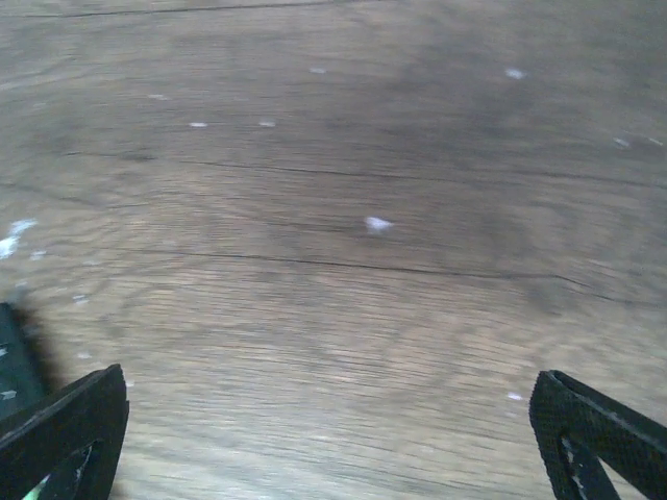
For this image, determine the depth of the point at (574,113).
16.6 cm
For this image, determine the depth of the point at (208,94).
18.9 cm
For this image, determine the depth of the point at (539,19).
17.2 cm
For this image, determine the depth of the point at (195,261).
18.1 cm
For this image, determine the depth of the point at (24,74).
20.5 cm
For this image, determine the depth of the point at (620,419).
6.6 cm
Q: distance between the point at (574,113) and the point at (195,261)?
17.3 cm
Depth of the point at (251,41) from the viewer?
19.0 cm
